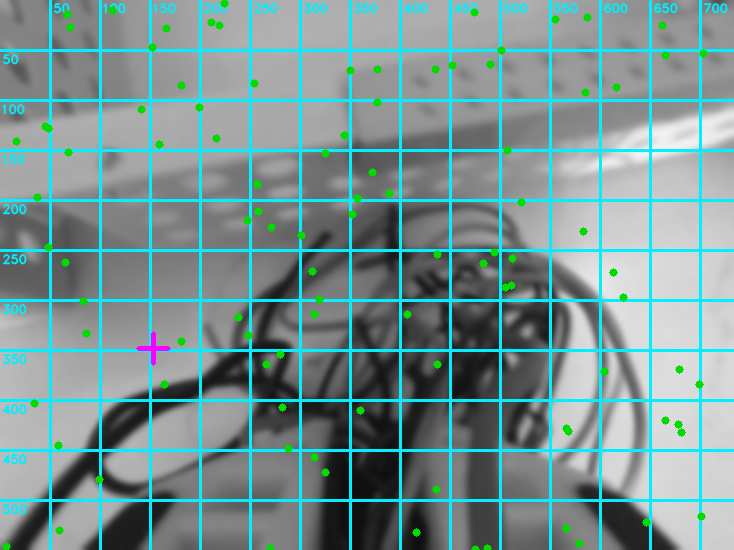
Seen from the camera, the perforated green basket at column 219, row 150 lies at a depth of 6 cm.
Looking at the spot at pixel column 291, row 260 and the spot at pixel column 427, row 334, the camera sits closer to the spot at pixel column 427, row 334.
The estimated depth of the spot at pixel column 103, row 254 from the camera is 13 cm.
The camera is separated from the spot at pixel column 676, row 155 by 15 cm.
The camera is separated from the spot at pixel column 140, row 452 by 12 cm.
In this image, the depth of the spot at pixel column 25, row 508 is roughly 12 cm.
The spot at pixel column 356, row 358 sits 13 cm from the camera.
